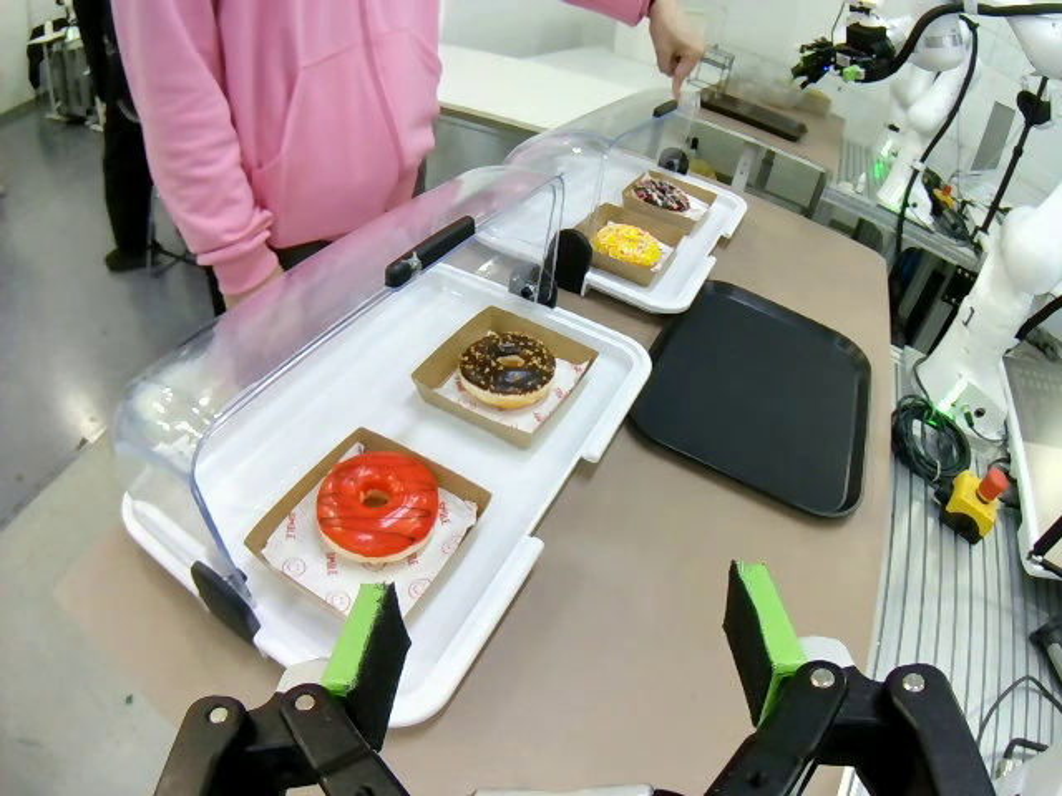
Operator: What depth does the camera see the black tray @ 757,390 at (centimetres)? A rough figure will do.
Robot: About 63 centimetres.
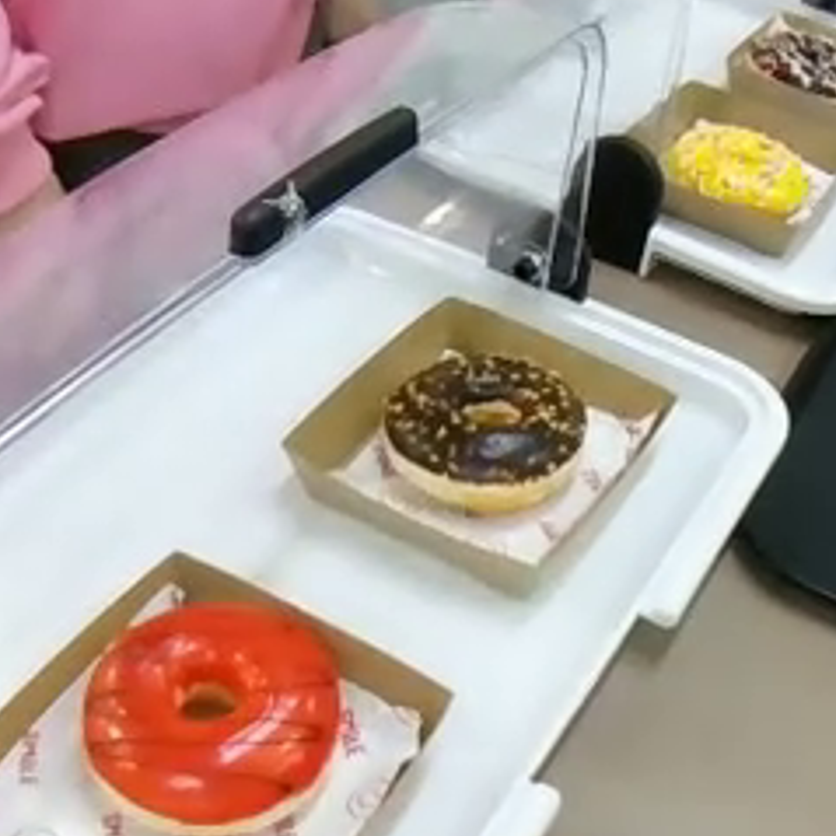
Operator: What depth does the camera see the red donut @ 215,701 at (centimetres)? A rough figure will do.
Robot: About 44 centimetres.
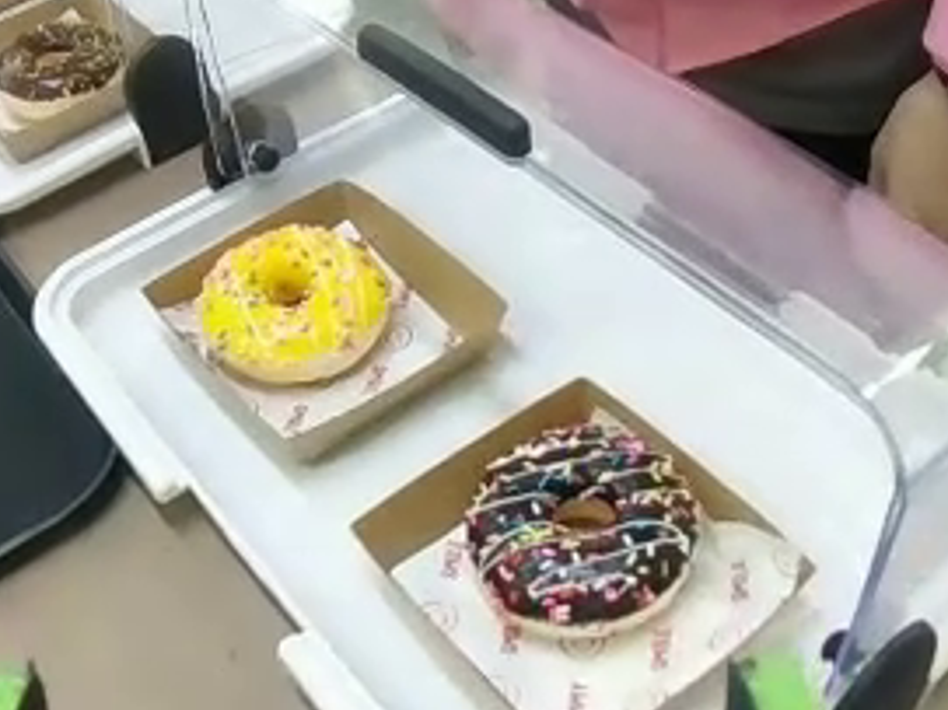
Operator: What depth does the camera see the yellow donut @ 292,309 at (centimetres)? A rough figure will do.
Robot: About 61 centimetres.
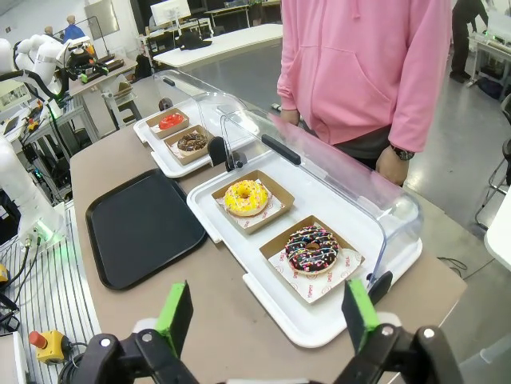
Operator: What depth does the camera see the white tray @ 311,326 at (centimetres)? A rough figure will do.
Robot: About 41 centimetres.
